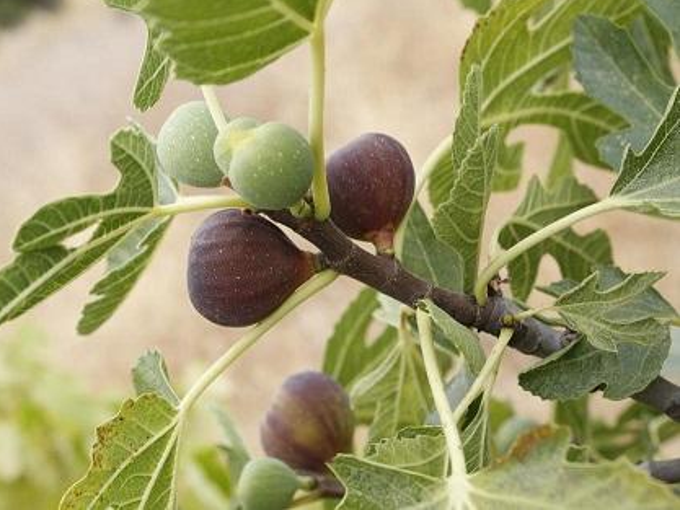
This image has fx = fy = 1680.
the fig stem seen at (318, 124) long side (mm)	70
the fig seen at (243, 268) range from camera (mm)	642
true distance the fig seen at (243, 268) to the fig stem seen at (318, 124) (mm)	71
the fig stem seen at (318, 124) physical width (mm)	4
distance camera to the fig stem seen at (318, 124) (mm)	602
